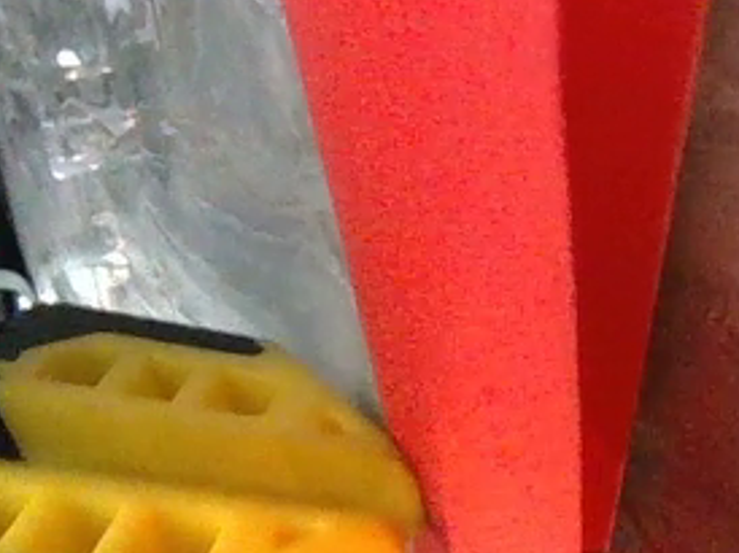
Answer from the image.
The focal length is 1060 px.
distance camera to pixel column 438, row 106 (inches):
4.3
pixel column 527, row 314 depth (inches):
4.1
pixel column 271, row 195 distance from lens (inches):
7.3
front-most of pixel column 330, row 260, pixel column 90, row 144:
pixel column 330, row 260
pixel column 173, row 60 distance to camera (inches):
8.5
sensor-to-pixel column 440, row 540 distance (inches):
5.5
